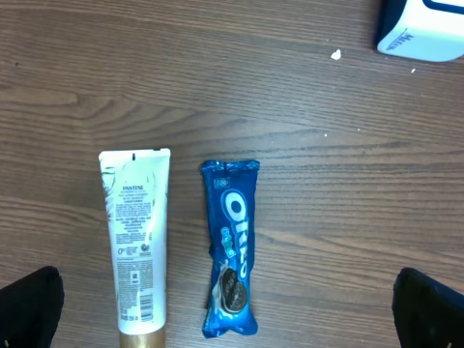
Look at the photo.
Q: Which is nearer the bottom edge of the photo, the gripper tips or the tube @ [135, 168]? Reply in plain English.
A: The gripper tips are nearer the bottom of the photo than the tube @ [135, 168].
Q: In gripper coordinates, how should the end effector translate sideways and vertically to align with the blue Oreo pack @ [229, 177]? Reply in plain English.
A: To line the gripper up with the blue Oreo pack @ [229, 177] in its own frame, it should move 0.005 metres to the right and 0.074 metres down.
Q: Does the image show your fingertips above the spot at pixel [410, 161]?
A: No.
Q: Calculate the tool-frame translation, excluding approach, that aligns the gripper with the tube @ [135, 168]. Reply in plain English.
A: The alignment correction needed for the tube @ [135, 168] in the tool frame is 0.095 metres to the left and 0.070 metres down.
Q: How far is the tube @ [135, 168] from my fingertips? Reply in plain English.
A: The tube @ [135, 168] is located 0.264 metres from the end effector's fingertips.
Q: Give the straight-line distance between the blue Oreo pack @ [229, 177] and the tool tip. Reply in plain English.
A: Measured from the fingertips, the blue Oreo pack @ [229, 177] is 0.235 metres away.
